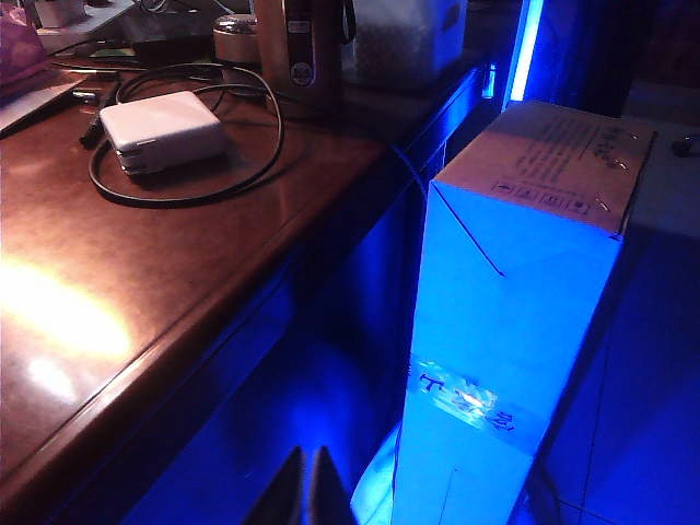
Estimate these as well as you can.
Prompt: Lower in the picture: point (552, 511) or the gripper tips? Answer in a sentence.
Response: Point (552, 511) is lower in the picture.

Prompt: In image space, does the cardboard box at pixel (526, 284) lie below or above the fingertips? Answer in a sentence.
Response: The cardboard box at pixel (526, 284) appears above the fingertips in the camera image.

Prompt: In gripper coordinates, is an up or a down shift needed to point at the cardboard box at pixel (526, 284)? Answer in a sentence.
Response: For pointing at the cardboard box at pixel (526, 284), the required vertical shift in gripper coordinates is down.

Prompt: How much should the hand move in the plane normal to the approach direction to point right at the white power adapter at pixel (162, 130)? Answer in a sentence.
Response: Aligning the claw with the white power adapter at pixel (162, 130) in gripper coordinates takes 14.5 centimeters left and 3.2 centimeters down.

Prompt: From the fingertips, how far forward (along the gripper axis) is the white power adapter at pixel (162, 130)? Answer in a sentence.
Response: The white power adapter at pixel (162, 130) is 30.9 centimeters ahead.

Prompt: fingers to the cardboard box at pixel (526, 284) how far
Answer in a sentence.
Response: The fingertips are 24.8 centimeters from the cardboard box at pixel (526, 284).

